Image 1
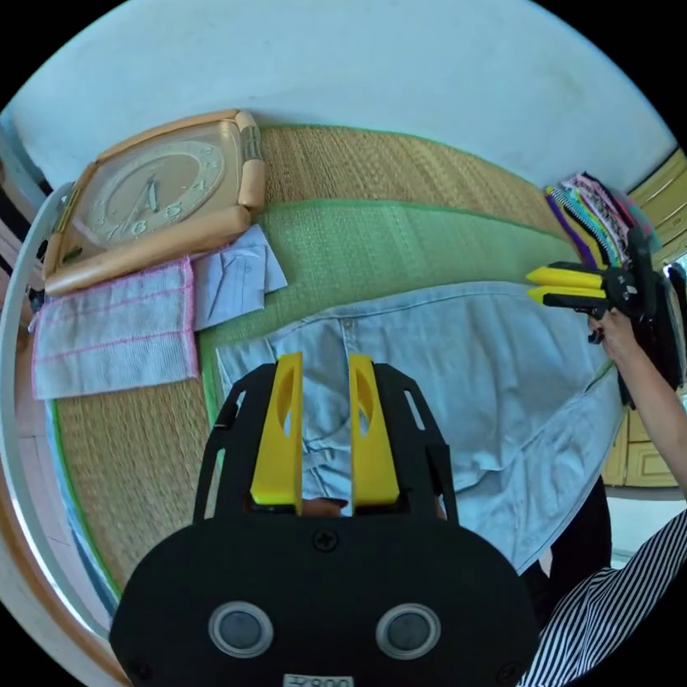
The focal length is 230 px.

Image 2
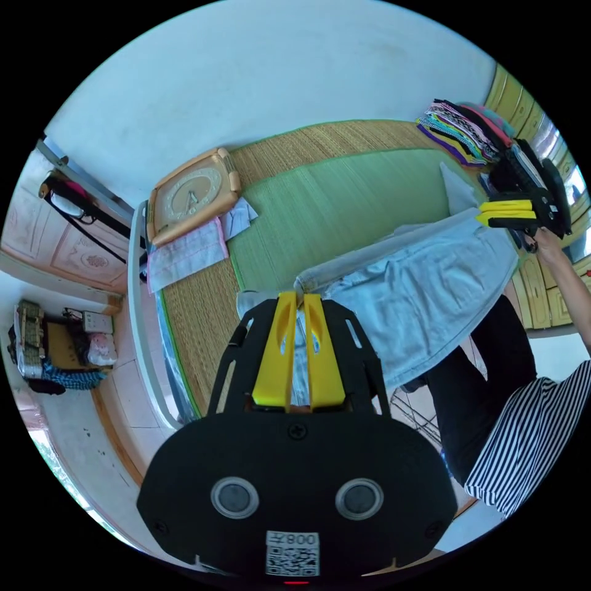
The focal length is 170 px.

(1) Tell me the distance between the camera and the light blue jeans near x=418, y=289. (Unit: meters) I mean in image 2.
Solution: 0.395 metres
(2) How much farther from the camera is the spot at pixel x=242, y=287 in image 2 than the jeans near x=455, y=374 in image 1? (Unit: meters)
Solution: 0.149 metres
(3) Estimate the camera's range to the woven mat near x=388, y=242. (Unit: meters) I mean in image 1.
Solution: 0.345 metres
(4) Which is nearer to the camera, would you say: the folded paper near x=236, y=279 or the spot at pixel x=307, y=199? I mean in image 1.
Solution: the folded paper near x=236, y=279
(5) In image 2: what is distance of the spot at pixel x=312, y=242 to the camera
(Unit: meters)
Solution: 0.457 metres
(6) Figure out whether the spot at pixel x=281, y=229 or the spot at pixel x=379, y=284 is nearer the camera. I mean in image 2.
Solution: the spot at pixel x=379, y=284
